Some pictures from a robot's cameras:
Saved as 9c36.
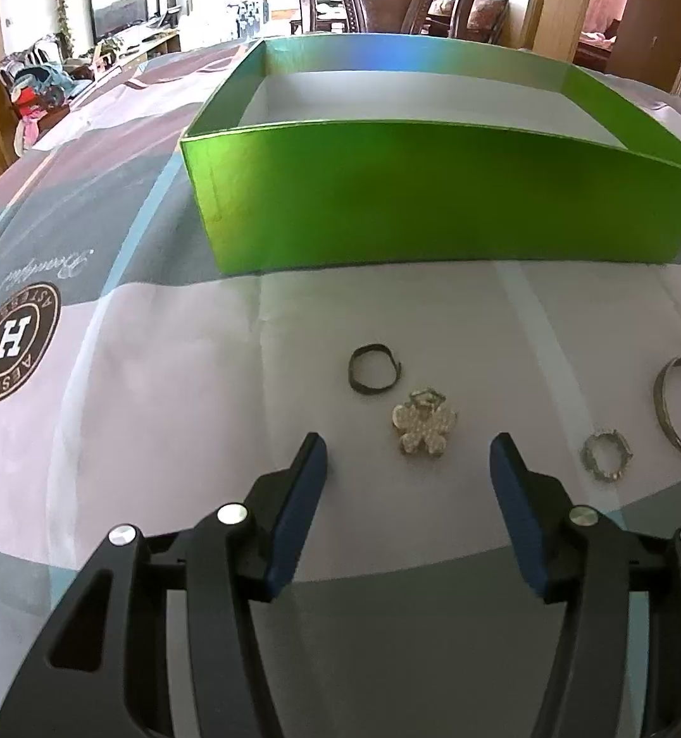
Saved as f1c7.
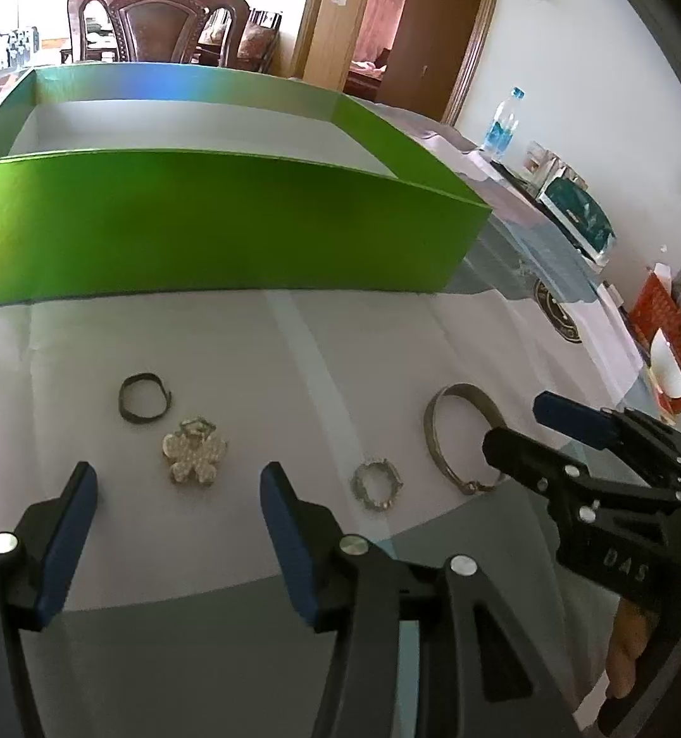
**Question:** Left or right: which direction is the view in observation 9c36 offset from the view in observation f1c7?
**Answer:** left

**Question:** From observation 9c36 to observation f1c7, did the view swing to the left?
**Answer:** no

